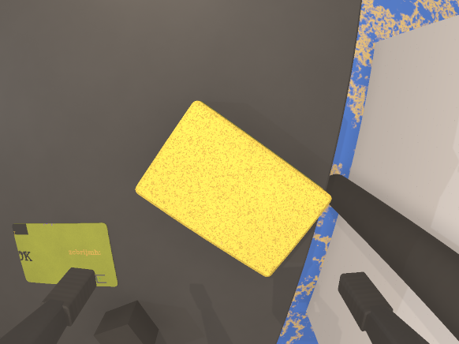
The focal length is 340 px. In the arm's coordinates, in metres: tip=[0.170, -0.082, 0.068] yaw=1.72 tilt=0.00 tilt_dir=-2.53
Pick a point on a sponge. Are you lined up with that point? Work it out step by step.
Sponge: pixel (232, 190)
Going straight down, the gripper lands at: (218, 202)
Gap right in the picture ≈ 0.008 m
Gap up in the picture ≈ 0.008 m
Picture right, in the arm's axes = (cos(yaw), sin(yaw)) = (cos(1.72), sin(1.72)) = (-0.149, 0.989)
Picture up, in the arm's axes = (-sin(yaw), cos(yaw)) = (-0.989, -0.149)
Move = gap right * picture right + gap up * picture up = 0.008 * (-0.149, 0.989) + 0.008 * (-0.989, -0.149) = (-0.009, 0.007) m
Target = tip + move = (0.170, -0.082) + (-0.009, 0.007) = (0.161, -0.075) m
Length of the move = sqrt((-0.009)^2 + 0.007^2) = 0.011 m
Lined up (within 0.02 m)? 0.011 < 0.02, so yes
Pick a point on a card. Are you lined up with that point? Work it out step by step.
Card: pixel (65, 251)
Going straight down, the gripper lands at: (218, 202)
Gap right in the picture ≈ -0.119 m
Gap up in the picture ≈ -0.053 m
Picture right, in the arm's axes = (cos(yaw), sin(yaw)) = (cos(1.72), sin(1.72)) = (-0.149, 0.989)
Picture up, in the arm's axes = (-sin(yaw), cos(yaw)) = (-0.989, -0.149)
Move = gap right * picture right + gap up * picture up = -0.119 * (-0.149, 0.989) + (-0.053) * (-0.989, -0.149) = (0.070, -0.110) m
Target = tip + move = (0.170, -0.082) + (0.070, -0.110) = (0.240, -0.192) m
Length of the move = sqrt(0.070^2 + (-0.110)^2) = 0.130 m
Lined up (within 0.02 m)? 0.130 >= 0.02, so no
